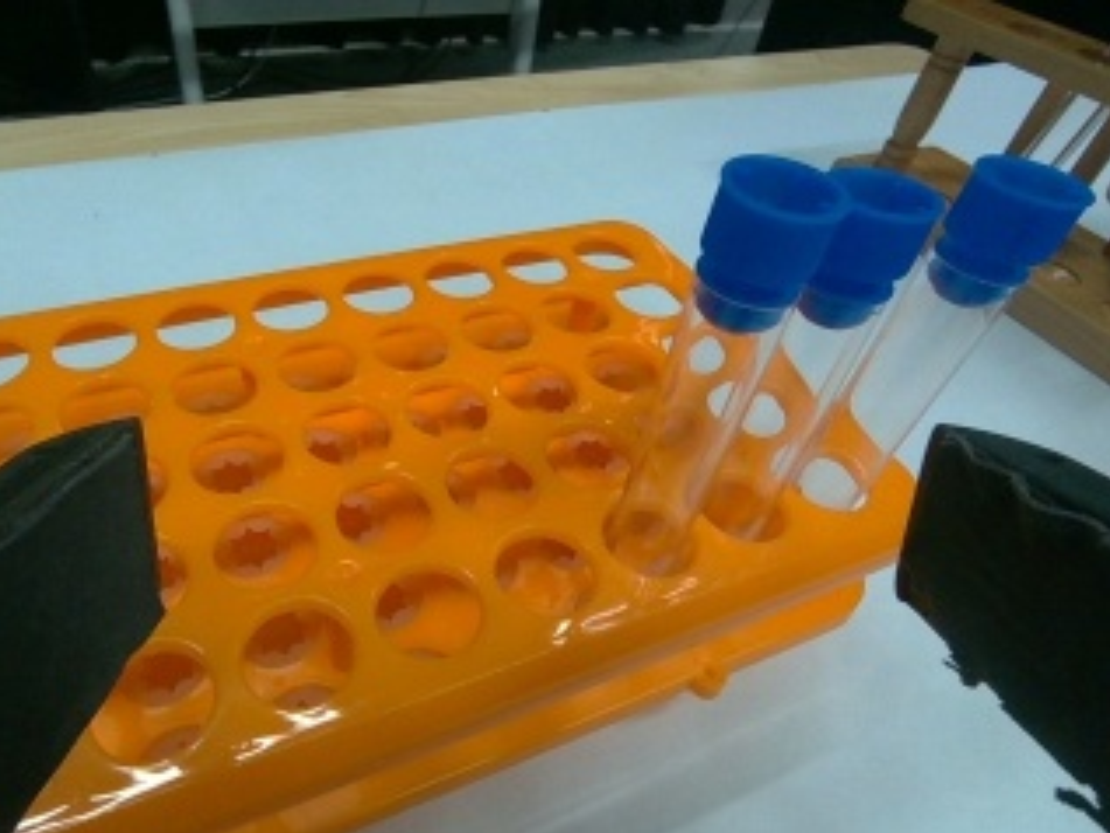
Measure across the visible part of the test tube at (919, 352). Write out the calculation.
Real span ≈ 6.8 cm
Opposite edges: (821, 501), (1044, 166)
Span in the image = √((1044 - 821)² + (501 - 166)²) = 402 px
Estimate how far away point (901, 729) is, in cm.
17.2
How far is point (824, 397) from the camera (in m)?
0.129
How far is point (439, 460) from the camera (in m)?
0.154
